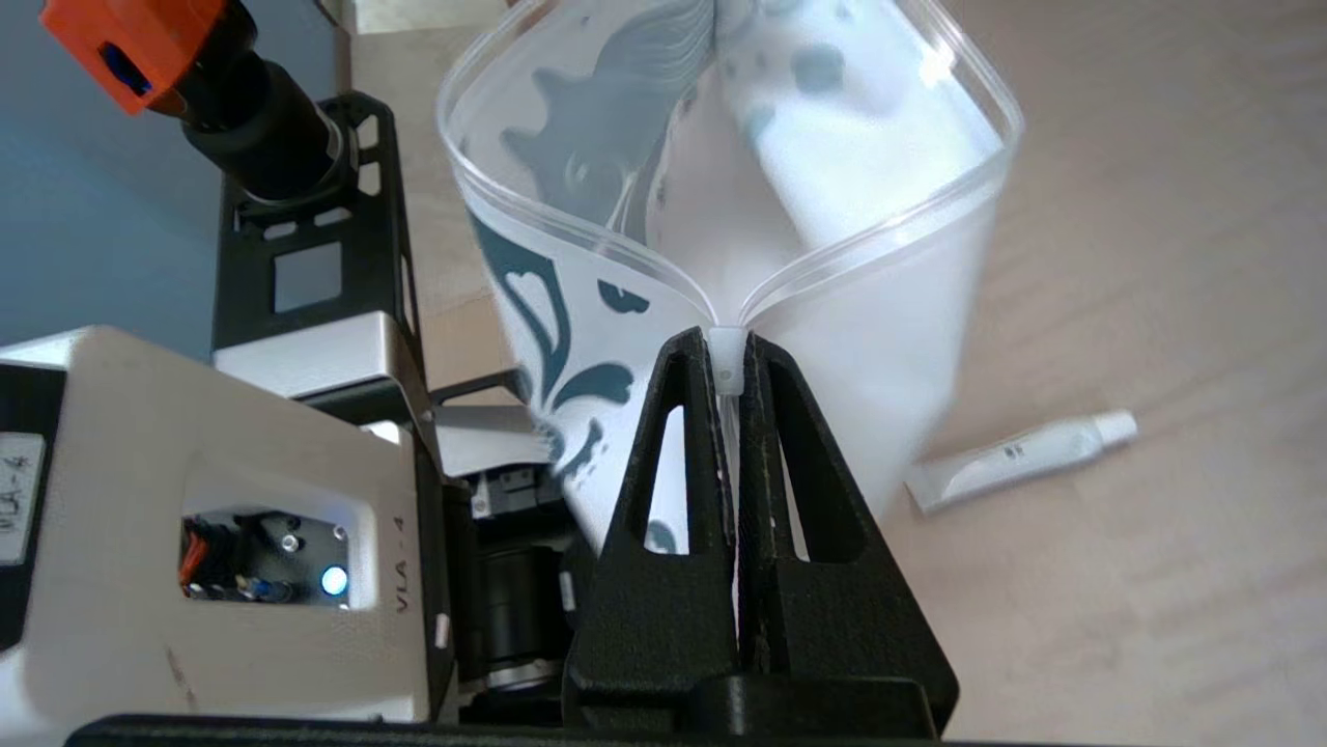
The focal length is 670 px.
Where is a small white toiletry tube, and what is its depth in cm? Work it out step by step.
Pixel: (1021, 459)
Endpoints: (909, 493), (1136, 422)
Size in pixels = sqrt((1136 - 909)^2 + (493 - 422)^2) = 238 px
Physical size ≈ 7.6 cm
Depth = focal length * physical size / size in pixels = 670 * 7.6 / 238 = 21.4 cm
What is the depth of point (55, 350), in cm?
23.1
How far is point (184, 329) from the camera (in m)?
1.136
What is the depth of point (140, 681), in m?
0.230
